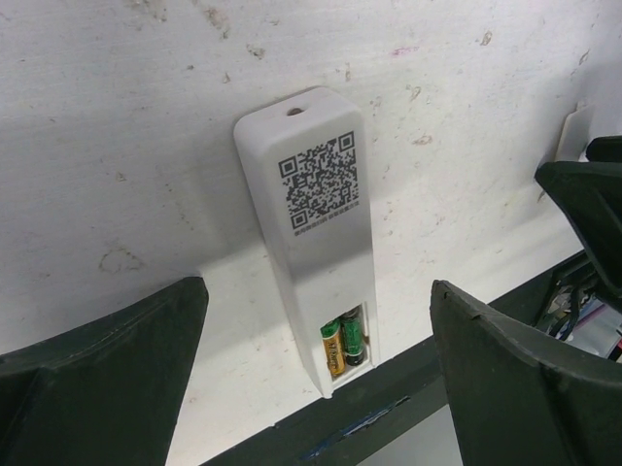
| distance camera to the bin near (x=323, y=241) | no bin in this image |
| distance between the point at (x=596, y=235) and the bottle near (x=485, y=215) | bottle not visible |
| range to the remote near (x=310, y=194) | 12.9 cm |
